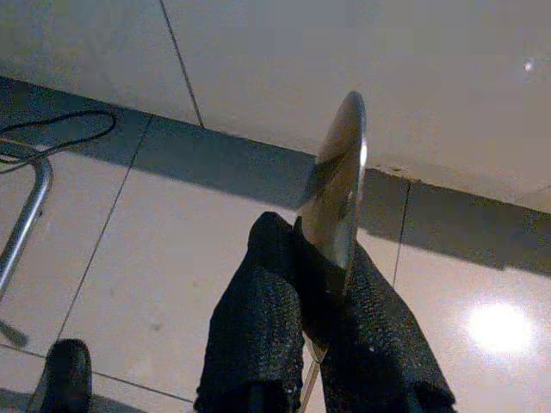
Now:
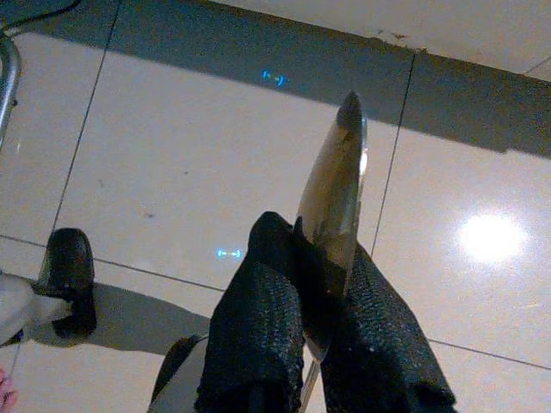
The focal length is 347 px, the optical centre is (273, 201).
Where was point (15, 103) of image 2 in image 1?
[40, 214]
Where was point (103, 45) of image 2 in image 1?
[128, 163]
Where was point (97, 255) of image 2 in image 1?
[98, 369]
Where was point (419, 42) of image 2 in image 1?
[414, 174]
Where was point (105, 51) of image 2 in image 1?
[129, 168]
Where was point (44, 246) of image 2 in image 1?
[44, 357]
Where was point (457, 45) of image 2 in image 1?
[449, 176]
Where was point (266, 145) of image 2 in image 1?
hidden
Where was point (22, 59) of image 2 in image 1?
[54, 176]
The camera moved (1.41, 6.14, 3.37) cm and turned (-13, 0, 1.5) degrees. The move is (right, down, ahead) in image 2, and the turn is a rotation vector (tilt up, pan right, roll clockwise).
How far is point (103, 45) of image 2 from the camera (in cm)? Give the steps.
Same point in image 1: (128, 163)
Lens distortion: small
Corrected for the turn = (128, 163) rotated by (13, 0, -1.5) degrees = (118, 84)
Parallax in y = 84 - 45 = 39 px
Pixels from centre = 84 - 201 = -117 px
Depth = (focal length * move down - pixels from centre * move ahead) / parallax = (347 * 6.14 - (-117) * 3.37) / 39 = (2130.58 - (-394.29)) / 39 = 2524.87 / 39 = 64.7 cm
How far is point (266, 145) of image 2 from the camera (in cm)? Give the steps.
Same point in image 1: hidden, so can't triangulate
Estimated depth ≈ 61.6 cm
